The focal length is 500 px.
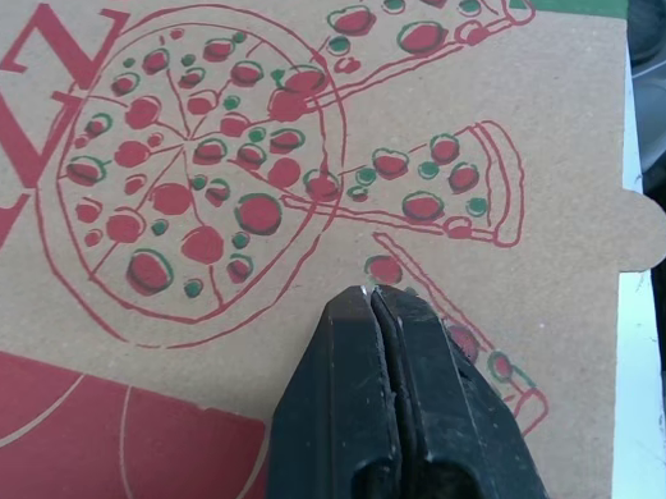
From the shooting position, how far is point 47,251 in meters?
0.111

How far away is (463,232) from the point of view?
108 mm

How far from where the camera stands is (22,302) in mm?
105

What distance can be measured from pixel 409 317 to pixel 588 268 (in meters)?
0.047

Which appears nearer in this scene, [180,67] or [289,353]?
[289,353]

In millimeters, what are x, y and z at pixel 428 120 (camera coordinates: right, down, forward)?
(23, -31, 121)

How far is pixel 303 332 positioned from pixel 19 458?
0.061m

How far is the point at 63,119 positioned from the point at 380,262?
89mm

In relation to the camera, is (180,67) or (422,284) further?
(180,67)

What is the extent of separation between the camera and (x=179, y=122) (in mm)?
125

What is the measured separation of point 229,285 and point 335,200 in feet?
0.099

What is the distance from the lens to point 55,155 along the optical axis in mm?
123

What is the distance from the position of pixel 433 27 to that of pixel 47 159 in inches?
4.10

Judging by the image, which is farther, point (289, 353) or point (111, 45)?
point (111, 45)

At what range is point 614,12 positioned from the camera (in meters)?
0.135

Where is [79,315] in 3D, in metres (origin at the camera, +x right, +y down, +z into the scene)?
(-0.052, 0.014, 0.103)

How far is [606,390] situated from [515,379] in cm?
1.6

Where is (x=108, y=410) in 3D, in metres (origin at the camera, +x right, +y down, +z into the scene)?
(-0.044, 0.032, 0.097)

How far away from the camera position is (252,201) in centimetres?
11.5

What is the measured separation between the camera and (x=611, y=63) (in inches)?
5.00

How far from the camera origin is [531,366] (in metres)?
0.094
